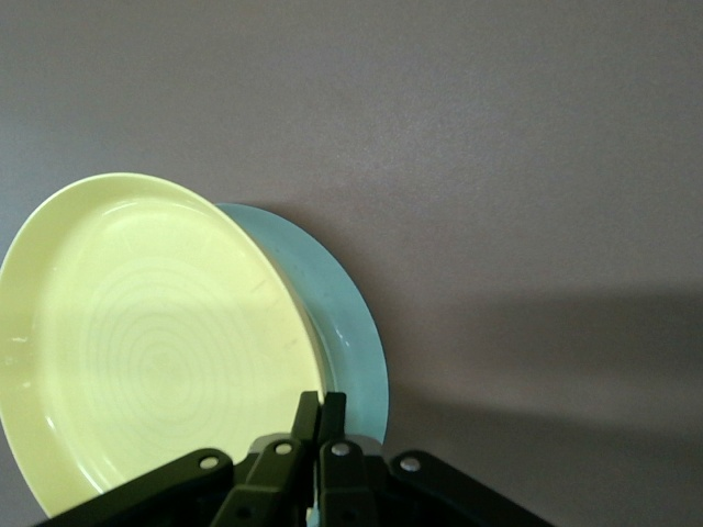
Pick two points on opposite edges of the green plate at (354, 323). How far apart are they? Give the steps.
Physical size ≈ 11.5 cm
Edge pixels: (268, 212), (387, 418)
Apparent size = sqrt((387 - 268)^2 + (418 - 212)^2) = 238 px
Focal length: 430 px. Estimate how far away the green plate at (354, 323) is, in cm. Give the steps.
Distance = focal length * physical size / apparent size = 430 * 11.5 / 238 = 20.8 cm
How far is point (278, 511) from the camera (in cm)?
8.8
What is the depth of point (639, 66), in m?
0.152
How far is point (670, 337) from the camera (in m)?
0.154
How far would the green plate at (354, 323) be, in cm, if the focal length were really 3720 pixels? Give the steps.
Distance = focal length * physical size / apparent size = 3720 * 11.5 / 238 = 179.7 cm
